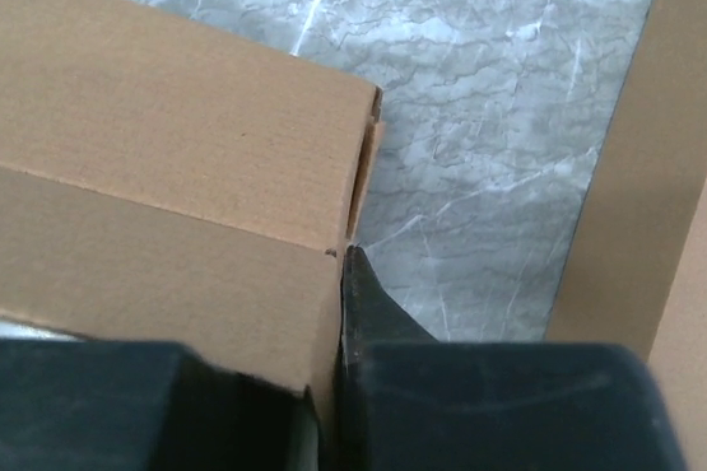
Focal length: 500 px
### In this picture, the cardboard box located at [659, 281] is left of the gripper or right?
Relative to the end effector, the cardboard box located at [659, 281] falls on the right.

